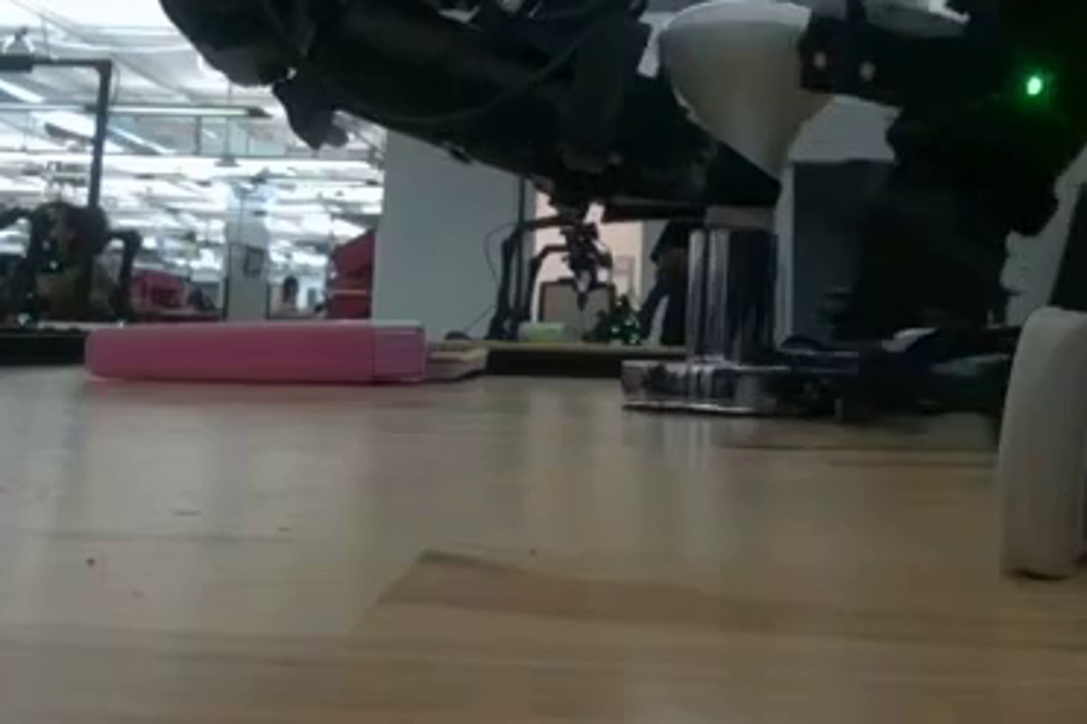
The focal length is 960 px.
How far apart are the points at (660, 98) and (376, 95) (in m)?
0.12
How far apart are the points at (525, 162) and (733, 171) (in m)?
0.09
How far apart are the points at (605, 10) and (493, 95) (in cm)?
8.1
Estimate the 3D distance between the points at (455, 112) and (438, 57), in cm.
2.5
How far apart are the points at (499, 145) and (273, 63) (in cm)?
11.2
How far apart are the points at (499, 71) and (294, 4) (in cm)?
9.0
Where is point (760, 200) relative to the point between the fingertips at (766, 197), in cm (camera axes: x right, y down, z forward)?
-0.6, 0.2, -2.1
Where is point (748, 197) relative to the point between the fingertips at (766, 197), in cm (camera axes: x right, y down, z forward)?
-1.1, 0.1, -2.3
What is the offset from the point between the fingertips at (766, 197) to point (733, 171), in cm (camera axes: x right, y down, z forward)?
-1.8, -1.0, -2.5
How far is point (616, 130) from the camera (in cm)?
38.7
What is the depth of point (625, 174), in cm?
39.1
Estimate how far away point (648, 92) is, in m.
0.39
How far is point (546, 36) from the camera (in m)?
0.41
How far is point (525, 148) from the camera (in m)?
0.41
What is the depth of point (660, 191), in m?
0.40
